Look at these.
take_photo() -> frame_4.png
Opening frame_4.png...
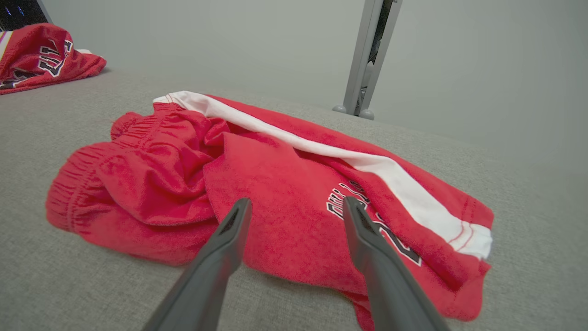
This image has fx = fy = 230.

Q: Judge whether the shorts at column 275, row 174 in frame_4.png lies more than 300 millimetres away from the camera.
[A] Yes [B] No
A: [B]
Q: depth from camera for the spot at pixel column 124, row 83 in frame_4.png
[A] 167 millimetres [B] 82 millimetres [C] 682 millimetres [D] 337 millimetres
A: [D]
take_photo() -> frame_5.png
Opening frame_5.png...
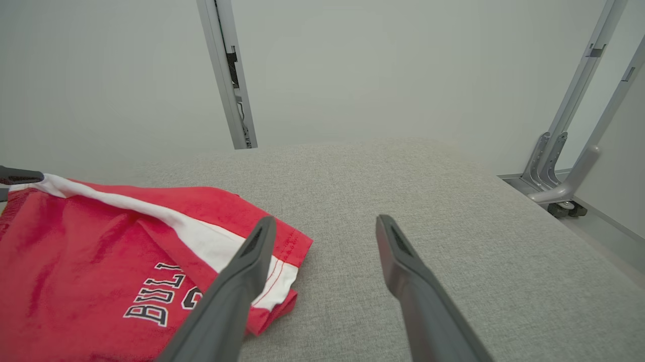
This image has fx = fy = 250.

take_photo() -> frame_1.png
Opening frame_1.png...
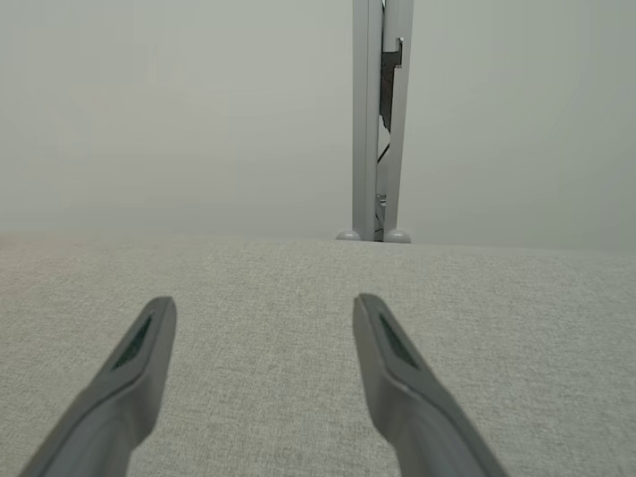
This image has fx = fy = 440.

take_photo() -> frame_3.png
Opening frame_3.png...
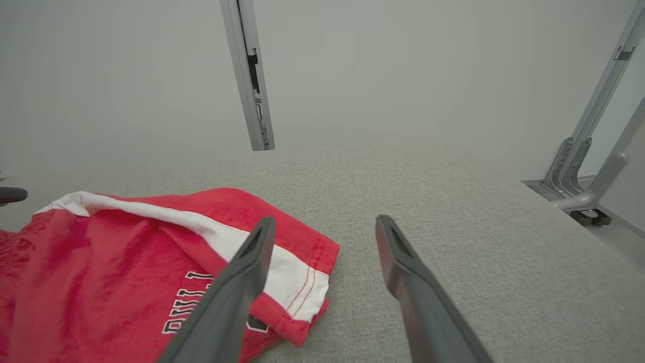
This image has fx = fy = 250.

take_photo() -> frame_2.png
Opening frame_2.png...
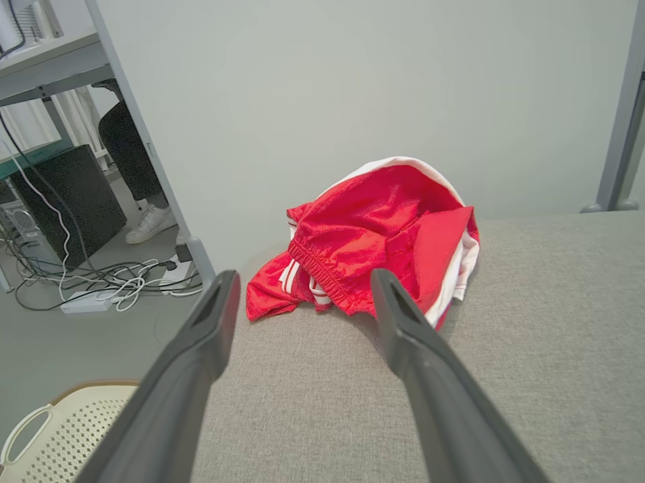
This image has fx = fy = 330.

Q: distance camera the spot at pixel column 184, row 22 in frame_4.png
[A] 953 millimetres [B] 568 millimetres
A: [B]
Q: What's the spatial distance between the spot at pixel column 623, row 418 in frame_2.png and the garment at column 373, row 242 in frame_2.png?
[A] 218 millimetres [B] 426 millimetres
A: [A]
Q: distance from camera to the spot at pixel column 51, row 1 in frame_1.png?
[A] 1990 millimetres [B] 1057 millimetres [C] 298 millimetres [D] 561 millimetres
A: [D]
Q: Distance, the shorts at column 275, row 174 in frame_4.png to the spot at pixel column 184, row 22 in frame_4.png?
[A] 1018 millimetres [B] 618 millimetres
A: [B]
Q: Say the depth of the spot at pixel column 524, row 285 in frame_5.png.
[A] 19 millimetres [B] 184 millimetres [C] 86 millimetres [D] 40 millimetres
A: [B]
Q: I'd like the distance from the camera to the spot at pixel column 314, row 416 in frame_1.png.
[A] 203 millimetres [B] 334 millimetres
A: [A]
